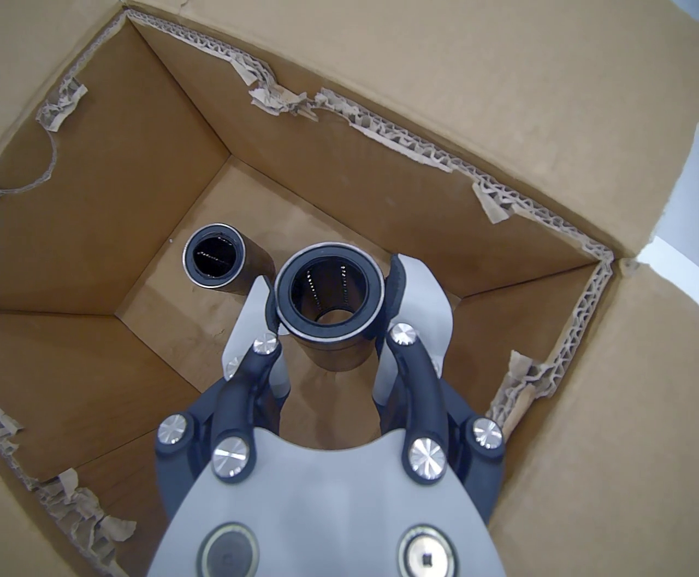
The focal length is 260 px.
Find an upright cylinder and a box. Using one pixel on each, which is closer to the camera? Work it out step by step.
Upright cylinder: pixel (331, 339), depth ≈ 10.2 cm
Box: pixel (383, 165), depth ≈ 13.0 cm
Depths: 10.2 < 13.0
Closer: upright cylinder
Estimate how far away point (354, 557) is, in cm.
4.2
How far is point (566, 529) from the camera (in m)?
0.075
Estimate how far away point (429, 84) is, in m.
0.103
